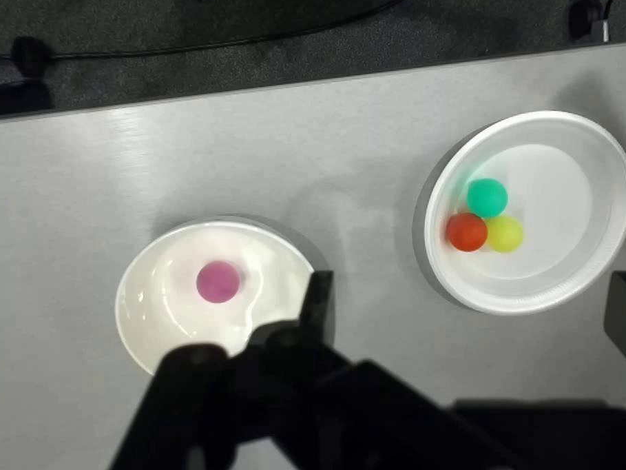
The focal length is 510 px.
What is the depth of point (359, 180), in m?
0.50
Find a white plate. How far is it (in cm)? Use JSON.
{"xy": [551, 211], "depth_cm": 54.0}
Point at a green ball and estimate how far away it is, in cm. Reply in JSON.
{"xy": [487, 198], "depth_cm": 49.4}
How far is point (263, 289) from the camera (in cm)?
50.9
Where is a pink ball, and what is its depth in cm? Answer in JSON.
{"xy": [218, 281], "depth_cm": 47.1}
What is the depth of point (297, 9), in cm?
109.0
